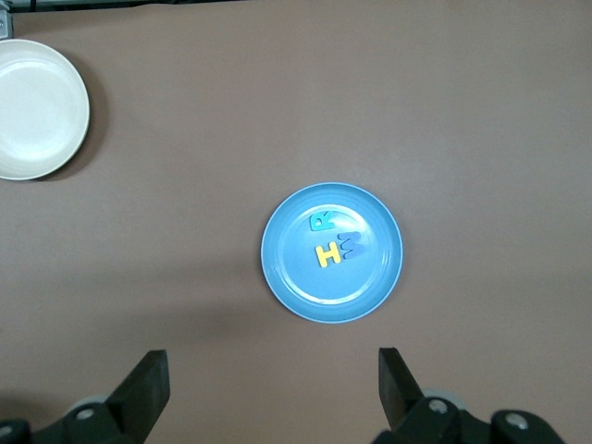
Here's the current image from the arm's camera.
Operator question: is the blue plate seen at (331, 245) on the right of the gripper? yes
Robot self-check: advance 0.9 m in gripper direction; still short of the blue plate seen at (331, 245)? no
